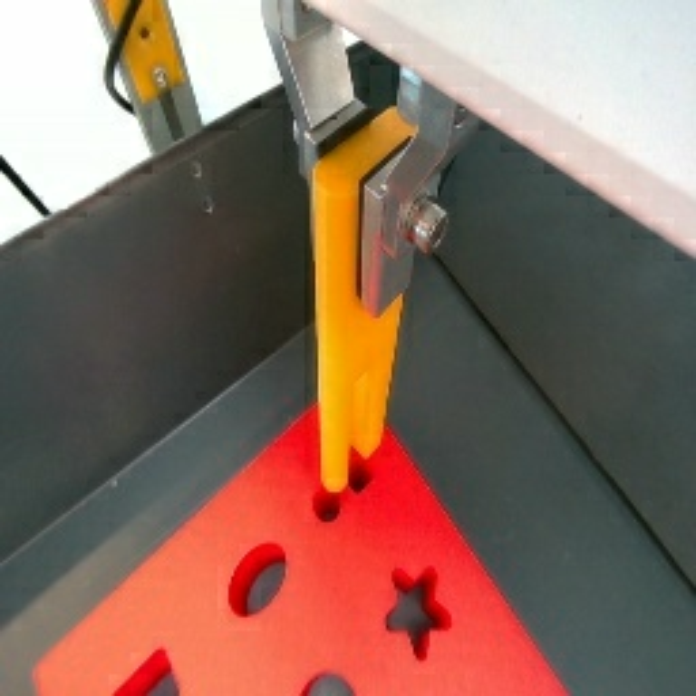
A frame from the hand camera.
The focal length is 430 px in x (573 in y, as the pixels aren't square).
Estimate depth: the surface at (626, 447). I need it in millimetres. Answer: roughly 305 millimetres
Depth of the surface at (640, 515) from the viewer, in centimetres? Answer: roughly 30.3 centimetres
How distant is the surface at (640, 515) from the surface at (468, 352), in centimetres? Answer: roughly 15.1 centimetres
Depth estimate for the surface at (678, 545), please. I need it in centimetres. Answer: roughly 28.8 centimetres
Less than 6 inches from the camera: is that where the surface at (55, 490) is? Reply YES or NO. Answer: NO
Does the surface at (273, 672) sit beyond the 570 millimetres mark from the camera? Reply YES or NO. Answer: NO
